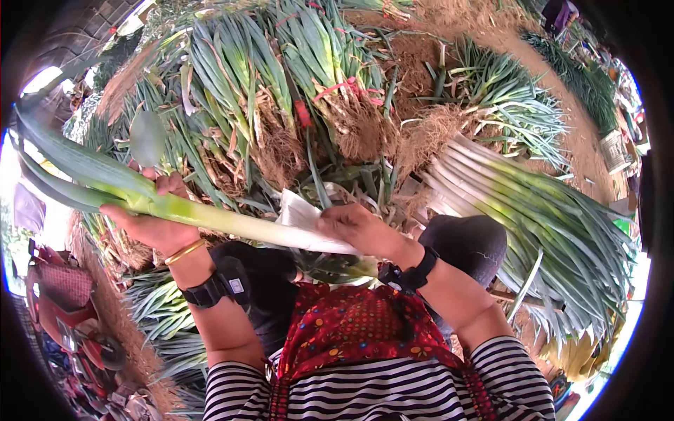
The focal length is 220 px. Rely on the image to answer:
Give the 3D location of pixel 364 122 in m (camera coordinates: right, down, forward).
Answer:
(0.127, -0.292, 0.711)

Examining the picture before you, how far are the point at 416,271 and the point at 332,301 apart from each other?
0.244 m

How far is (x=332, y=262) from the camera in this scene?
2.403ft

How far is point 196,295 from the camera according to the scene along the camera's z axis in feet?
0.728

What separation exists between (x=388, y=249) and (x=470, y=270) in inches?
8.13

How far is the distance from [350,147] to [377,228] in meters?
0.511

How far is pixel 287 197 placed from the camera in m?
0.320

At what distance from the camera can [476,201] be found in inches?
18.14

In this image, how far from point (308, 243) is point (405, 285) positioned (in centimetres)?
17.3

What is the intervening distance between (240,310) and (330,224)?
19.3cm

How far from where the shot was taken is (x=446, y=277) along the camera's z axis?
0.257m

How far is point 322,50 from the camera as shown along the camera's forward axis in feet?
2.087

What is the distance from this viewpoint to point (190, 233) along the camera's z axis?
222mm

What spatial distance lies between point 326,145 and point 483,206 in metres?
0.559

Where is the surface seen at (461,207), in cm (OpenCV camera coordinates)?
(35.5, 0.7, 49.4)

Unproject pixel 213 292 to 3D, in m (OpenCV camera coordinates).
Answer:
(-0.153, 0.116, 0.239)

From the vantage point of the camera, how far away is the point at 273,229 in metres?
0.261

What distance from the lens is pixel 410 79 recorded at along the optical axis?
96.7 centimetres
